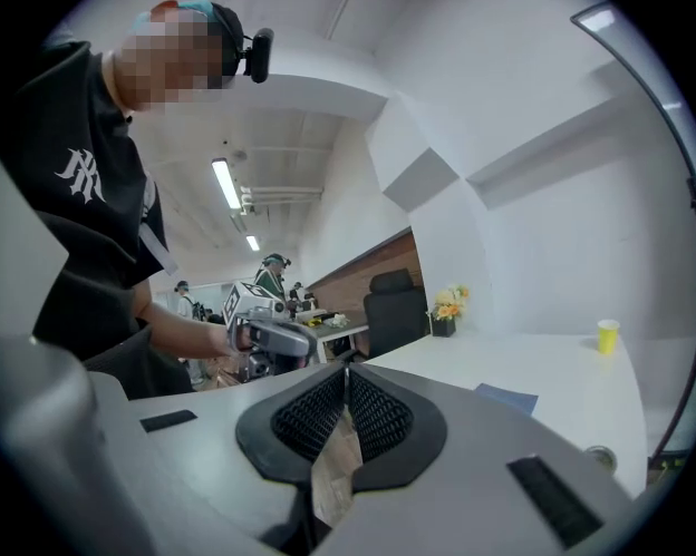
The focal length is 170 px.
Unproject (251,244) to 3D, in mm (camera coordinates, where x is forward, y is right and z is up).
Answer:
(4311, -2722, 948)

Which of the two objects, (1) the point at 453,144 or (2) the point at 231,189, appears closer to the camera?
(1) the point at 453,144

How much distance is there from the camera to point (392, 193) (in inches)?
36.44

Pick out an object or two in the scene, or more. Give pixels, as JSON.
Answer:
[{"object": "notebook", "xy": [508, 398]}]

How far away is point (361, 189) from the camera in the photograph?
1.559 m

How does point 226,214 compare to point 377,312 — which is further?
point 226,214

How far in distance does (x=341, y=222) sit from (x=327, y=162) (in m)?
1.085

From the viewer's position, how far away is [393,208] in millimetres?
1214

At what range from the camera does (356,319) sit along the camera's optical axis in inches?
67.97

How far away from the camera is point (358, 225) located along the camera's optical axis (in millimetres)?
1733

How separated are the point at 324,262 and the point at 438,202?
245.1 centimetres

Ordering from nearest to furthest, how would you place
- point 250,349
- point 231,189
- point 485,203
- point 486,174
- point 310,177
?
point 250,349, point 486,174, point 485,203, point 231,189, point 310,177

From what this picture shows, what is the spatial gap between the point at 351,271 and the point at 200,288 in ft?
16.834

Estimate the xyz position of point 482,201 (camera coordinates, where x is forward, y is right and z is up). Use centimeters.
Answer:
(67.7, 68.6, 39.5)

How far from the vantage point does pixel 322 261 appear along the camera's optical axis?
3.122m

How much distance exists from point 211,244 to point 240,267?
130.2 cm

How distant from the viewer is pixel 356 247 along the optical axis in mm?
1846

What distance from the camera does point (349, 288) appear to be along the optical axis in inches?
99.47
